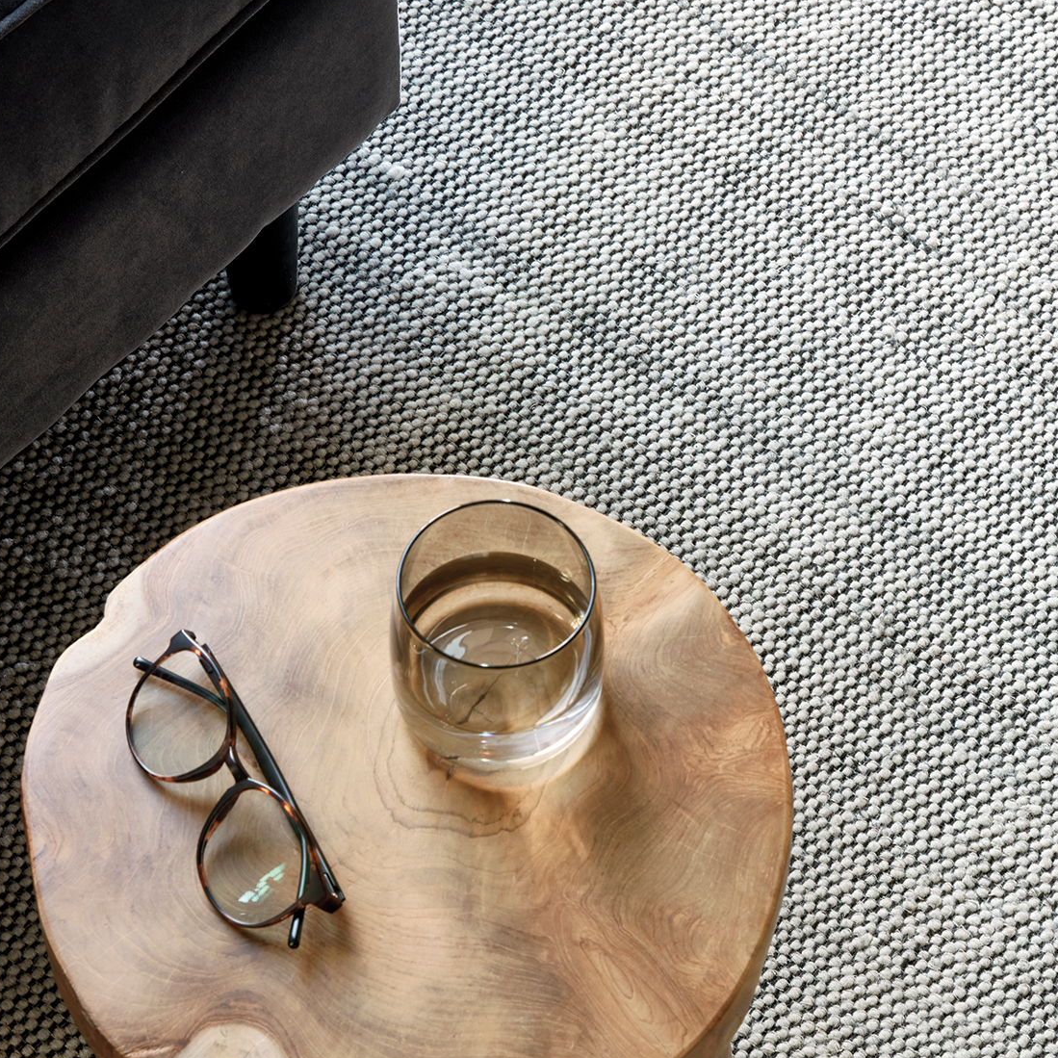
how wide the drinking glass is (cm)? A rough figure will do.
Just about 9 centimetres.

Width of the eyeglass lens at [175, 720] greater than 7 centimetres? Return a boolean.
False

Compute the real length of the tortoiseshell eyeglass frame. (Unit: cm) A rough figure will do.
Somewhere around 14 centimetres.

How far does the tortoiseshell eyeglass frame at [243, 782] sit from the drinking glass at [497, 637] (cm)? A rough figure will do.
~12 centimetres

